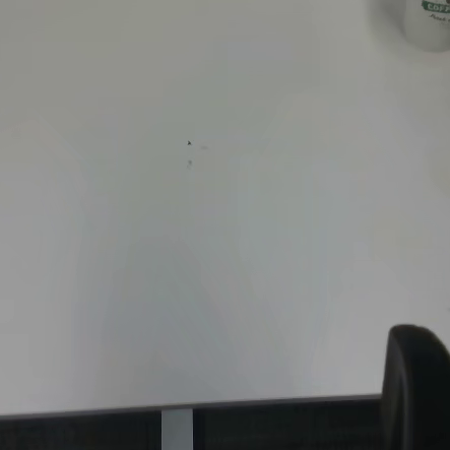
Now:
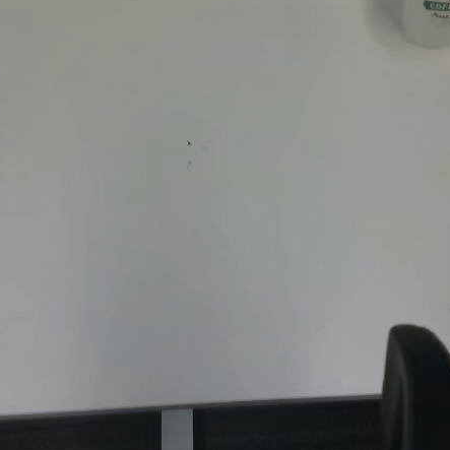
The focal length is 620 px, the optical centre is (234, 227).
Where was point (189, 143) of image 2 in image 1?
[189, 142]
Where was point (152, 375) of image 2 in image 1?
[152, 375]
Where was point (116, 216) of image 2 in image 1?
[116, 217]
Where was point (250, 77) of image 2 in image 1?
[250, 77]
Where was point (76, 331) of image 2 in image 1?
[76, 331]
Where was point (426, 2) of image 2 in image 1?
[424, 2]
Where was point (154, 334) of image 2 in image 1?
[154, 335]
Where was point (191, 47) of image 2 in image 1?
[191, 47]
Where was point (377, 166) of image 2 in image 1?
[377, 166]
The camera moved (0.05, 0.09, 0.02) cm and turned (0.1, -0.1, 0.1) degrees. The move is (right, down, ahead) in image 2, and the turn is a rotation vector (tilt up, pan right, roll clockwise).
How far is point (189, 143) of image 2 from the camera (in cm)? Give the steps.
Match in image 1: (189, 142)
Lens distortion: small
Corrected for the turn = (189, 142) rotated by (-0.1, 0.1, -0.1) degrees = (190, 143)
Parallax in x = 190 - 189 = 1 px, too small to triangulate
Depth ≈ 54.7 cm
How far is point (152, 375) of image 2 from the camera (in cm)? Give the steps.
Match in image 1: (152, 375)
Lens distortion: small
Corrected for the turn = (152, 375) rotated by (-0.1, 0.1, -0.1) degrees = (153, 376)
Parallax in x = 153 - 152 = 1 px, too small to triangulate
Depth ≈ 45.4 cm
